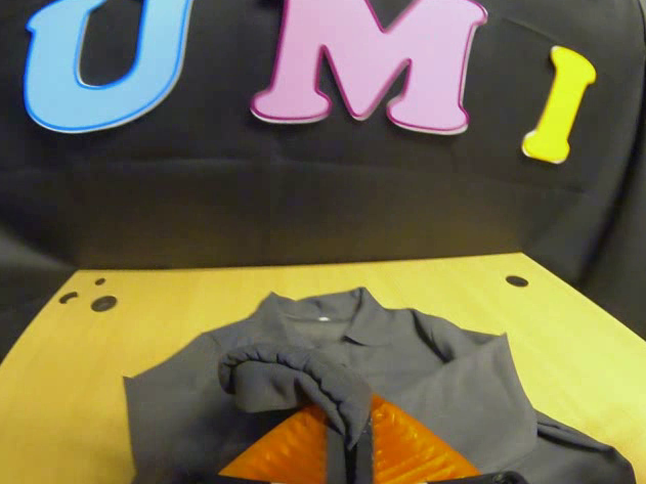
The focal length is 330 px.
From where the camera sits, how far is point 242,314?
1.673 ft

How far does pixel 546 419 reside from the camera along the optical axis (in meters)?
0.266

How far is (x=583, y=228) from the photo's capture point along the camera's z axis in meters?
0.678

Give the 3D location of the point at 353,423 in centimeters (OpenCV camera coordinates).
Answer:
(1.0, 7.7, 10.5)

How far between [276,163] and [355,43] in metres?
0.252

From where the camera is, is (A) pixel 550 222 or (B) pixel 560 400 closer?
(B) pixel 560 400

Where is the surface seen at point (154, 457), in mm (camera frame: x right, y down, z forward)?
(-176, 237, 224)

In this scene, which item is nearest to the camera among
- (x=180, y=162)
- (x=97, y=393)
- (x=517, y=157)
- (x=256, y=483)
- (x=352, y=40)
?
(x=256, y=483)

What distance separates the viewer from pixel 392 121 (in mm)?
491

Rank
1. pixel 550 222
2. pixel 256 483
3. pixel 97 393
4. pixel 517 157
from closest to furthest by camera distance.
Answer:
pixel 256 483, pixel 97 393, pixel 517 157, pixel 550 222

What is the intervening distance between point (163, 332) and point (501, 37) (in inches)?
31.67

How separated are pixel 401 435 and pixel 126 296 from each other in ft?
1.934

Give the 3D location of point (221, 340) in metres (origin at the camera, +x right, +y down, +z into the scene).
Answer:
(-0.146, 0.156, 0.430)

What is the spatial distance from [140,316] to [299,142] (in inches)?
16.44

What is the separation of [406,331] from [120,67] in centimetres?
63.6

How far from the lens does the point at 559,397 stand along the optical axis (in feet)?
1.033

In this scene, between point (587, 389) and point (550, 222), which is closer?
point (587, 389)

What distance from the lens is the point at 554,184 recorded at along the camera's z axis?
0.600 m

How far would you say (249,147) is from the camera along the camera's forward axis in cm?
48.9

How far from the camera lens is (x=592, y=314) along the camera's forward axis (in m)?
0.480

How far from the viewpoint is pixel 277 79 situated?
42.8 centimetres

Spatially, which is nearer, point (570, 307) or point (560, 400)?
point (560, 400)

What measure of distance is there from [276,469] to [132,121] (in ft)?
1.748
